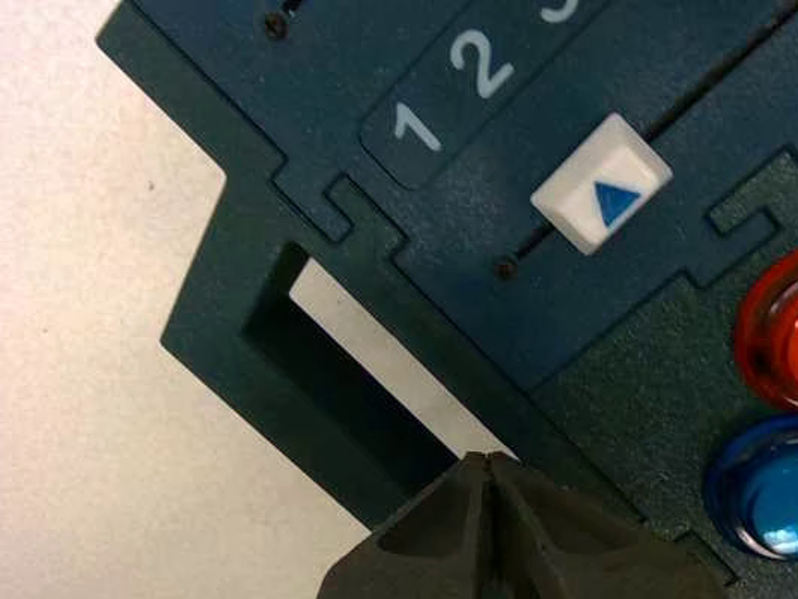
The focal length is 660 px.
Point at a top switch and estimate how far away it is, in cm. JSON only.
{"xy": [612, 173], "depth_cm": 9.5}
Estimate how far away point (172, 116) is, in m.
0.112
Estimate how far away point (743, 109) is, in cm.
10.4
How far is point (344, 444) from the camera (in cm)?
13.5
